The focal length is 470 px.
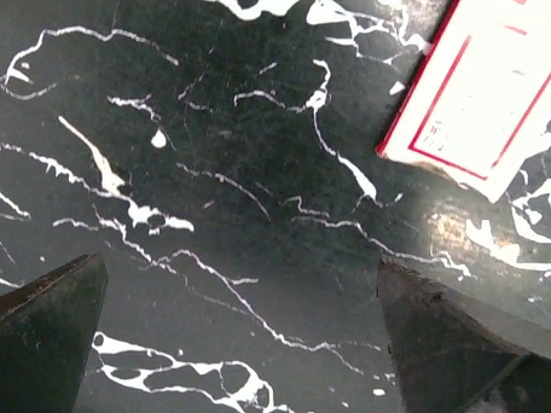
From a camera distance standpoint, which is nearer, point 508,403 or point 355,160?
point 508,403

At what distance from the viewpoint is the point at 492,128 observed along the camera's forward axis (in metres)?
0.144

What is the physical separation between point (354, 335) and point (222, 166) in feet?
0.275

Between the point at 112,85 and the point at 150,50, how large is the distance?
0.063 feet

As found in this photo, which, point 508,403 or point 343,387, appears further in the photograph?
point 343,387

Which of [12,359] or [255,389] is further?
[255,389]

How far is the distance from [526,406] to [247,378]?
5.61 inches

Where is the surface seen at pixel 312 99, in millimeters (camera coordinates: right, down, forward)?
(12, -36, 158)

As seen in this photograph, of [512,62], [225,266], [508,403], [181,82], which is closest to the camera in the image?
[508,403]

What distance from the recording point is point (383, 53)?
0.493 feet

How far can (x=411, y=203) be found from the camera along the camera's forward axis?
0.544 feet

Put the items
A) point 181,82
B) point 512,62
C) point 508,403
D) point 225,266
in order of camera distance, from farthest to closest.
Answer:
point 225,266 → point 181,82 → point 512,62 → point 508,403

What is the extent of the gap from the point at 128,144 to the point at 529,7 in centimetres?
13.3

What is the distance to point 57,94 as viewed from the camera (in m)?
0.167

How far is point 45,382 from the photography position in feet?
0.334

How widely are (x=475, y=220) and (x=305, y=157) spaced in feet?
0.204

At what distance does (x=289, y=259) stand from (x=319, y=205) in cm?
2.4

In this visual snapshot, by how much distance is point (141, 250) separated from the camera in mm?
185

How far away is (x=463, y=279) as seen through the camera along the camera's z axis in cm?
17.3

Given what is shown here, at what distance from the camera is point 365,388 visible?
0.639ft

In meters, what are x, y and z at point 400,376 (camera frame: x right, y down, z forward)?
(0.034, 0.046, 0.130)

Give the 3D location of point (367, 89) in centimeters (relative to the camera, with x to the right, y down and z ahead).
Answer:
(3.0, -3.8, 15.5)

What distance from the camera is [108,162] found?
17.4 centimetres
